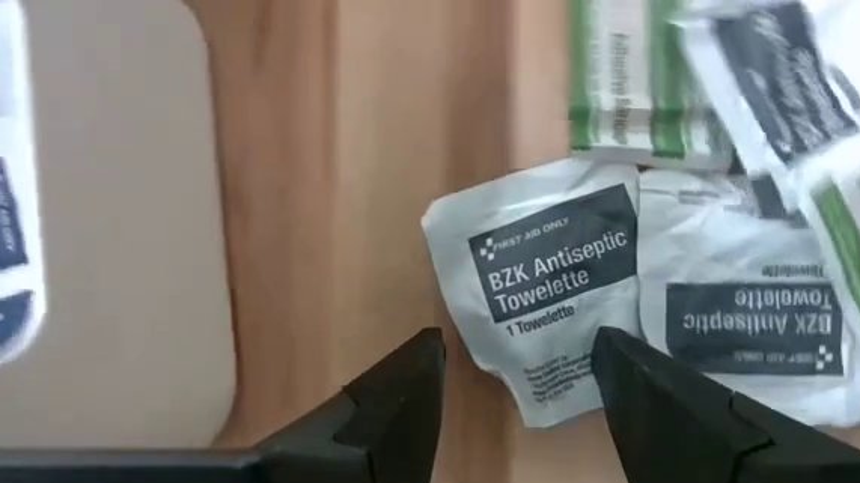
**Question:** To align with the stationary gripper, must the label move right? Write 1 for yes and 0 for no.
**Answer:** 0

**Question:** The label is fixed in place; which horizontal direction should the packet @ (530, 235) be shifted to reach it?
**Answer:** right

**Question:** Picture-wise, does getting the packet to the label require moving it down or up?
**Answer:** down

